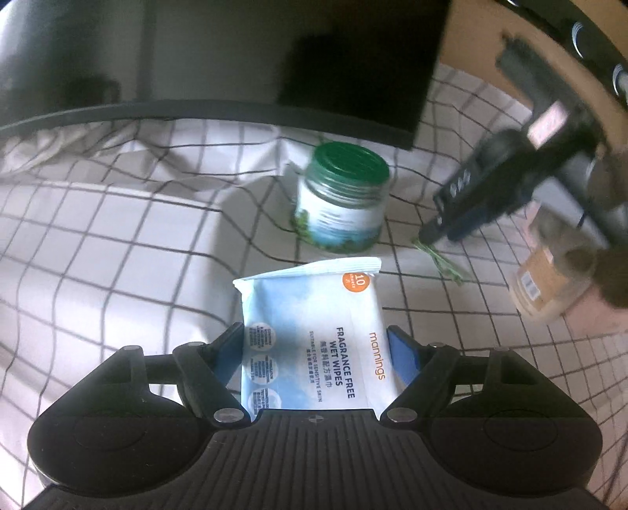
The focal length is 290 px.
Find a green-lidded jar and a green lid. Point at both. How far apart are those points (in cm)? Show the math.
Green-lidded jar: at (343, 186), depth ≈ 20.7 cm
Green lid: at (349, 163), depth ≈ 21.8 cm
Offset across the image ≈ 2.3 cm
Depth offset = 21.8 - 20.7 = 1.1 cm
Distance = sqrt(offset across the image^2 + depth offset^2) = sqrt(2.3^2 + 1.1^2) = 2.5 cm
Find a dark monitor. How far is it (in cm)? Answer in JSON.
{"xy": [349, 68], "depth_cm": 20.2}
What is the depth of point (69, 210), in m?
0.177
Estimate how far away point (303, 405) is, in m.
0.120
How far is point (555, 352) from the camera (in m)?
0.223
